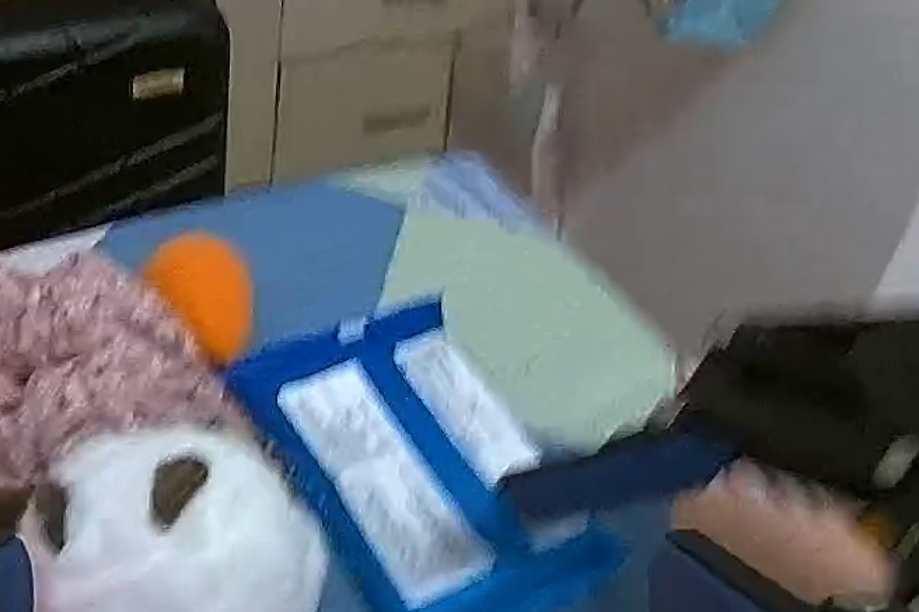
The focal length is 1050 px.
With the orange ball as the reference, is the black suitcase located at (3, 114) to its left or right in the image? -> Left.
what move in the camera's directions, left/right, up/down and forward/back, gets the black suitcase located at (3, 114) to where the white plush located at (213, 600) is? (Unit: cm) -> 24.8cm right, 23.2cm down and 60.0cm back.
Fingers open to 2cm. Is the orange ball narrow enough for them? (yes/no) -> No.
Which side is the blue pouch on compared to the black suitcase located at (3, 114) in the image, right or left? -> Right.
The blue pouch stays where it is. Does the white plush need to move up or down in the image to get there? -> Up.
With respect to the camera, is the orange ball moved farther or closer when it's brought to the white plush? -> Closer.
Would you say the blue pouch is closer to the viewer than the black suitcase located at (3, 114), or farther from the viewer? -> Closer.
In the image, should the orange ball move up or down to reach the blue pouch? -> Down.
